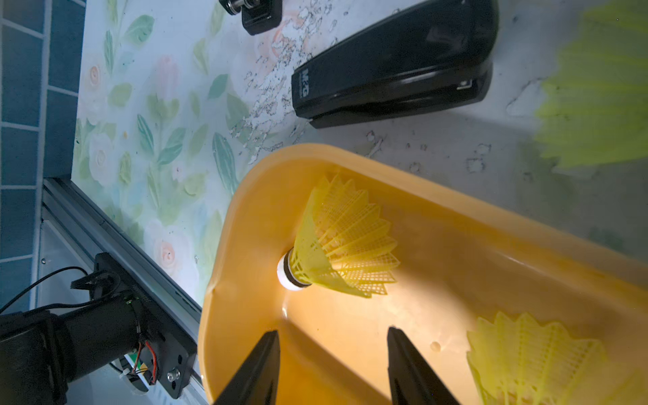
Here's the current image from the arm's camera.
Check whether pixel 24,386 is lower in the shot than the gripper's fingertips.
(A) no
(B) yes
B
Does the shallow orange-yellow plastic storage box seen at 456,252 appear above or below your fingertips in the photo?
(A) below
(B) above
B
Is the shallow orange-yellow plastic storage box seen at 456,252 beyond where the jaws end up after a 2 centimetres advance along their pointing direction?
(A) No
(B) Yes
B
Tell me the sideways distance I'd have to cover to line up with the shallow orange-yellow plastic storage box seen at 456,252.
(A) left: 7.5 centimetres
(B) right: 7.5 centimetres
B
